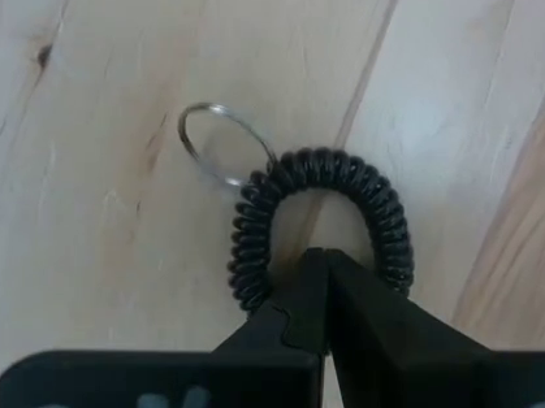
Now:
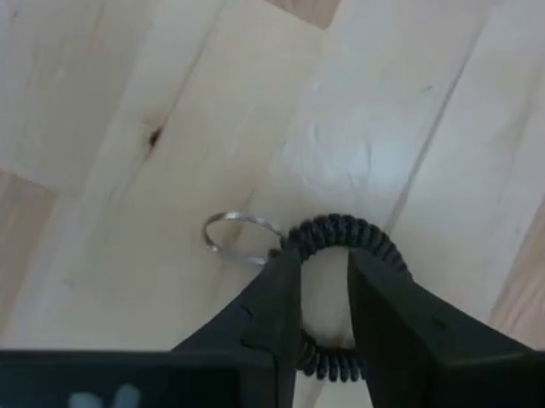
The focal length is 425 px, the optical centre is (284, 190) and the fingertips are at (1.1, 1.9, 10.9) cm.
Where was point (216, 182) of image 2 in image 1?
[124, 102]
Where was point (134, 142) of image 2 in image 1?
[22, 63]
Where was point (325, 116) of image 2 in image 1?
[247, 10]
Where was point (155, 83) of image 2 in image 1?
out of view
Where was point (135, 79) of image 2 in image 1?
out of view
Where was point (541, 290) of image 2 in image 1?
out of view
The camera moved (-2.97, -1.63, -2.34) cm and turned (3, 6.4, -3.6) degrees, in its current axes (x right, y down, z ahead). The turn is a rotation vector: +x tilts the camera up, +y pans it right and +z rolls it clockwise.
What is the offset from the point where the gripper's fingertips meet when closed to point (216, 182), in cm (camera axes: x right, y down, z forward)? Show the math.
Same point in image 1: (124, 102)
Lens distortion: small
With the camera's turn undone = (124, 102) rotated by (-3, -6.4, 3.6) degrees = (75, 109)
Disparity in x = 75 - 216 = -141 px
Pixels from centre = 75 - 284 = -209 px
Depth = (focal length × move right - pixels from centre × move ahead) / disparity = (425 × (-2.97) - (-209) × (-2.34)) / (-141) = (-1262.25 - 489.06) / (-141) = -1751.31 / (-141) = 12.4 cm
Right of the camera = (x - centre x) × depth / focal length = (216 - 284) × 12.4 / 425 = -2.0 cm
Down from the camera = (y - centre y) × depth / focal length = (182 - 190) × 12.4 / 425 = -0.2 cm
Offset = (right, down, depth) - fingertips = (-2.0, -0.2, 12.4) - (1.1, 1.9, 10.9) = (-3.1, -2.1, 1.5) cm
Between the fingers? no
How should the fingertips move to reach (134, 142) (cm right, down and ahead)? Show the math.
Same point in image 1: (22, 63)
Lens distortion: small
With the camera's turn undone = (22, 63) rotated by (-3, -6.4, 3.6) degrees = (-35, 59)
Disparity in x = -35 - 134 = -169 px
Pixels from centre = -35 - 284 = -319 px
Depth = (focal length × move right - pixels from centre × move ahead) / disparity = (425 × (-2.97) - (-319) × (-2.34)) / (-169) = (-1262.25 - 746.46) / (-169) = -2008.71 / (-169) = 11.9 cm
Right of the camera = (x - centre x) × depth / focal length = (134 - 284) × 11.9 / 425 = -4.2 cm
Down from the camera = (y - centre y) × depth / focal length = (142 - 190) × 11.9 / 425 = -1.3 cm
Offset = (right, down, depth) - fingertips = (-4.2, -1.3, 11.9) - (1.1, 1.9, 10.9) = (-5.3, -3.2, 1.0) cm
Between the fingers? no
